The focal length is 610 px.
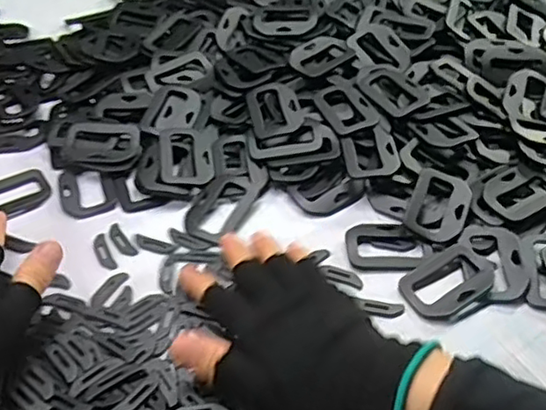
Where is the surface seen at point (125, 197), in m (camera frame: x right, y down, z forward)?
(-0.117, -0.006, 0.484)

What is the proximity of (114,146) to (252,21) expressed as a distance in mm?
198

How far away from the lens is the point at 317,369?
32.3cm

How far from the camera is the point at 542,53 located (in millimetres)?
568

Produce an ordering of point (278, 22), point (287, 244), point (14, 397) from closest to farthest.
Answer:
point (14, 397)
point (287, 244)
point (278, 22)

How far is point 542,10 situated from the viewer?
2.003 ft

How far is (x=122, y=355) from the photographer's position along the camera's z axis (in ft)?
1.23

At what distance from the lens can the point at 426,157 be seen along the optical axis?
0.49 metres

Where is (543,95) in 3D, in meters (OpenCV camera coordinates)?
(0.241, -0.097, 0.541)

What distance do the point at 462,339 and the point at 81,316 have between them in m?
0.25

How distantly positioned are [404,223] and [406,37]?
22.3cm

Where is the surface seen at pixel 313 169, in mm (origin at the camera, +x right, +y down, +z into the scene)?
(32, -28, 487)

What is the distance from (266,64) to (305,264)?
0.23 m

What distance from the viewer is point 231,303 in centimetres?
37.9

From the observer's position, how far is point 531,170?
18.71 inches

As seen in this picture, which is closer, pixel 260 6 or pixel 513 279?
pixel 513 279

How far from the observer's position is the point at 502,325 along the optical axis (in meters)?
0.39

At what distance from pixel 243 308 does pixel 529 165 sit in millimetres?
262

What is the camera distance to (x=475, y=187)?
46.3 cm

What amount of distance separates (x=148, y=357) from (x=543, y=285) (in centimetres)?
26.4

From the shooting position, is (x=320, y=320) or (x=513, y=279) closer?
(x=320, y=320)

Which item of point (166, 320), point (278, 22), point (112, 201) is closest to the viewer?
point (166, 320)

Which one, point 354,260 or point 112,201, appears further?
point 112,201
